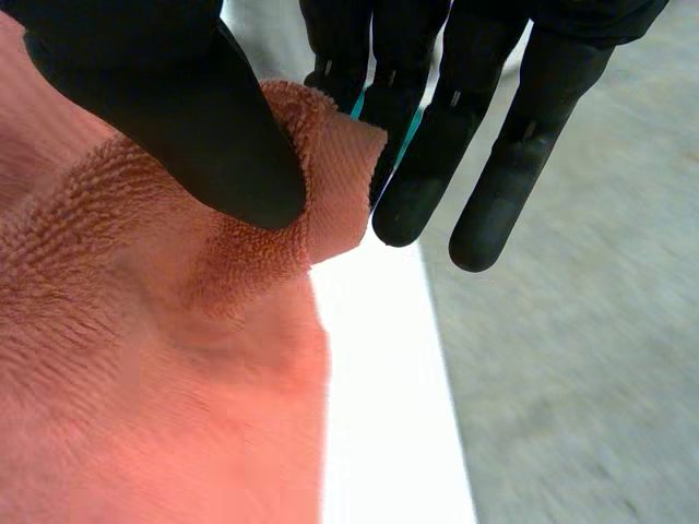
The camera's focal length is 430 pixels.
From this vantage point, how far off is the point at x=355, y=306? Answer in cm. 38.3 cm
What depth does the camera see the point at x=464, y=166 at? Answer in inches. 30.1 in
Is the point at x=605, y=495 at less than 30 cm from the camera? no
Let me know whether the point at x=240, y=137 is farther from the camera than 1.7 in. yes
